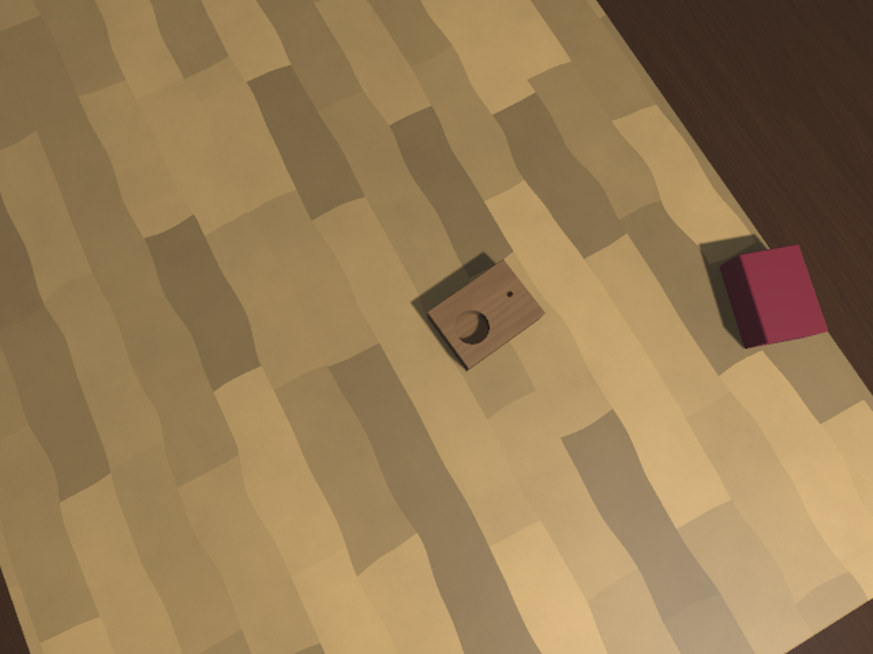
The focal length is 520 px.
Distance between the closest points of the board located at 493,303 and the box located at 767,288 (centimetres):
14
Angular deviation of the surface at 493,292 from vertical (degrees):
90
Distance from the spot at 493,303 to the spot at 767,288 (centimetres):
19
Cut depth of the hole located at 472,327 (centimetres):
1
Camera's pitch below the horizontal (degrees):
78
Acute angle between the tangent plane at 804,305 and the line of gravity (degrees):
90
